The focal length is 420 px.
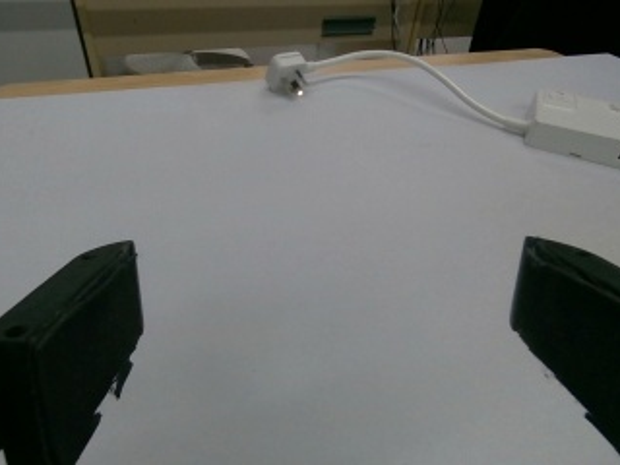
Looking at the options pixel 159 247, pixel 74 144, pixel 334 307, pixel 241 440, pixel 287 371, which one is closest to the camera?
pixel 241 440

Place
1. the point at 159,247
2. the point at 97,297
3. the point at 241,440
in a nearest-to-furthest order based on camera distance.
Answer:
1. the point at 97,297
2. the point at 241,440
3. the point at 159,247

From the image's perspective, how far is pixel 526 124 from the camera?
1.268ft

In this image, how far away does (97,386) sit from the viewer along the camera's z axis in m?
0.072

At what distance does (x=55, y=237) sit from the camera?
0.239 metres

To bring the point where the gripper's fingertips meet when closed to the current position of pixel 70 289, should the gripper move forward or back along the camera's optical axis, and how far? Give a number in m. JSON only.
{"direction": "back", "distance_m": 0.045}

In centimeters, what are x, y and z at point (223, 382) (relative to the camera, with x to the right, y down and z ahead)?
(-3.8, 6.6, 18.2)

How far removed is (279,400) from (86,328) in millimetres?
126

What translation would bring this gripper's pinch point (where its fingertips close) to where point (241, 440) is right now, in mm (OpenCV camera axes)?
(-29, 75, 50)

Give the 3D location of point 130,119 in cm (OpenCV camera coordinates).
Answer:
(-15.8, -10.0, 35.9)

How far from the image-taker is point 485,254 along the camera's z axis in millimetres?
265

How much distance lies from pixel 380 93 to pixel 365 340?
1.035 feet

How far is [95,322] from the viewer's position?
70mm

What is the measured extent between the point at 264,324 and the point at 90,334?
0.467ft

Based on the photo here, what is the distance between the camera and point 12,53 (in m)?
1.111

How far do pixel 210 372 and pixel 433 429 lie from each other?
0.318 feet

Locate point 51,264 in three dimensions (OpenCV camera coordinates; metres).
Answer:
(-0.144, 0.018, 0.224)

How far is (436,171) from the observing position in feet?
1.100

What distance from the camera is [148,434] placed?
161 millimetres

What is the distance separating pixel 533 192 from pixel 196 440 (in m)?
0.289

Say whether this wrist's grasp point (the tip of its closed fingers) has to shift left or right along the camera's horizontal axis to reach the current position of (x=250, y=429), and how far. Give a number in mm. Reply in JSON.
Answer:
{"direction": "left", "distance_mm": 26}

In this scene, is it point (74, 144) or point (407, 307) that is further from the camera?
point (74, 144)

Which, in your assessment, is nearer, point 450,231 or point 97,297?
point 97,297

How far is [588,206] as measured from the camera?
0.317 m

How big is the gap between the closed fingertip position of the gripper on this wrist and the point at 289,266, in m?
0.128

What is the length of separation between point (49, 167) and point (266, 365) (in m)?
0.226
